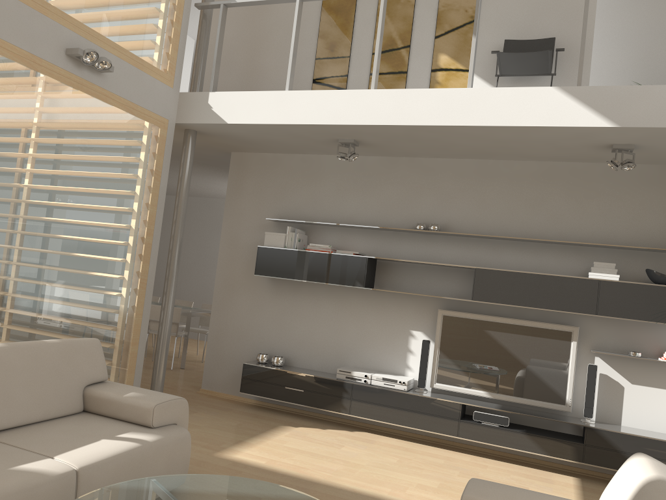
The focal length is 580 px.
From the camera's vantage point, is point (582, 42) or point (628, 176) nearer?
point (582, 42)

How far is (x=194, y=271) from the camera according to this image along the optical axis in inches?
435

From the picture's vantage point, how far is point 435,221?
5.60 m

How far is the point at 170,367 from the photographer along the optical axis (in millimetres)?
7673

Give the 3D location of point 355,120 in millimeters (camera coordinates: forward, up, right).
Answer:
(4811, 1077, 187)

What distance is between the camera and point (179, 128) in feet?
18.6

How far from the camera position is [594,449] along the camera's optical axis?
15.3 feet

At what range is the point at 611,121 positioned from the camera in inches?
161

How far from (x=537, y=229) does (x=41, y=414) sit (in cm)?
419

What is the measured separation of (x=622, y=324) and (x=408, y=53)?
3.27 meters

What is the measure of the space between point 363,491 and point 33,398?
7.06 feet

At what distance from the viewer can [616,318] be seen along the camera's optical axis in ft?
15.4

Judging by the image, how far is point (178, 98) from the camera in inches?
216

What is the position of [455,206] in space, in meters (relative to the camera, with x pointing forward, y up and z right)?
(5.54, 0.42, 1.18)

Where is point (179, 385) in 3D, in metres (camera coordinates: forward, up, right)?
(6.59, -1.55, -1.76)

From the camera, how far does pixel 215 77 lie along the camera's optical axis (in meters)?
5.45

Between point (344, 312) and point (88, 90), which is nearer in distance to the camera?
point (88, 90)

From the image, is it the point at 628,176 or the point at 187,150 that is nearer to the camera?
the point at 628,176

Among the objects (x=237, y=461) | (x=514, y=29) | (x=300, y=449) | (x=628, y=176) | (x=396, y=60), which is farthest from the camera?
(x=396, y=60)

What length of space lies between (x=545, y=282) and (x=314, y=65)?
3311mm

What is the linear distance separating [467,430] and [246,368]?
88.3 inches

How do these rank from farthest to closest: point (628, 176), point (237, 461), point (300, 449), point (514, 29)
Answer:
point (514, 29), point (628, 176), point (300, 449), point (237, 461)

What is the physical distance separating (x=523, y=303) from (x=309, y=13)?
3.83 metres
